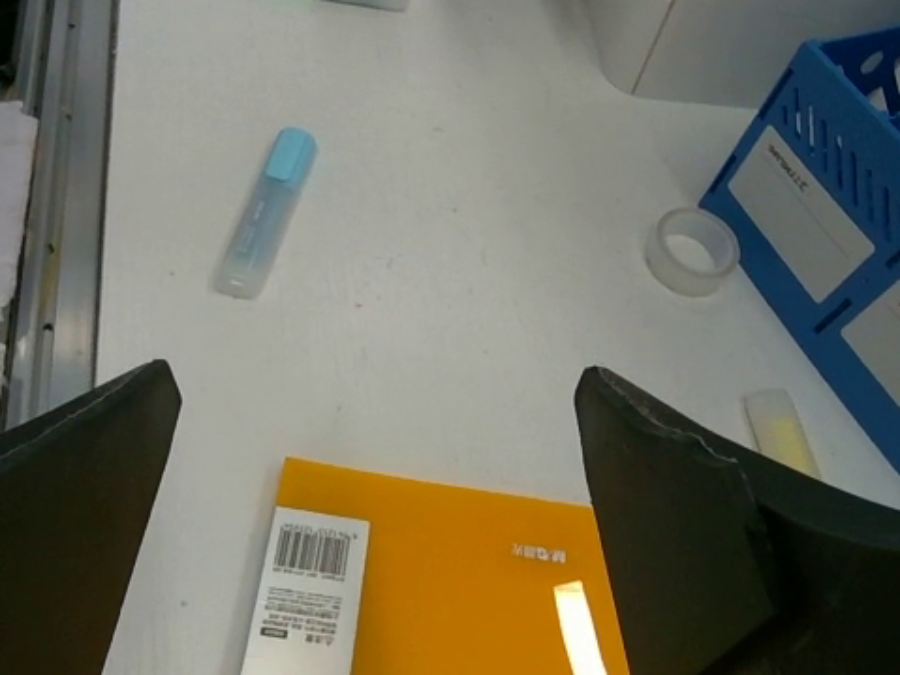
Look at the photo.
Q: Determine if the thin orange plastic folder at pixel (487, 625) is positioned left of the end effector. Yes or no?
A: No.
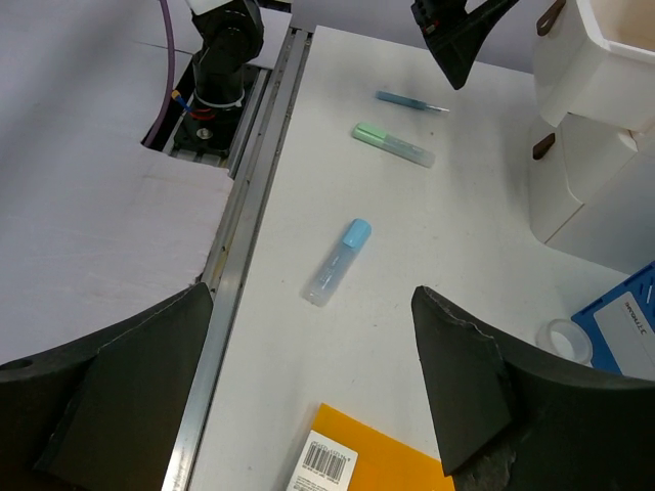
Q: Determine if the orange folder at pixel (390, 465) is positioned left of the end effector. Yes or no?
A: No.
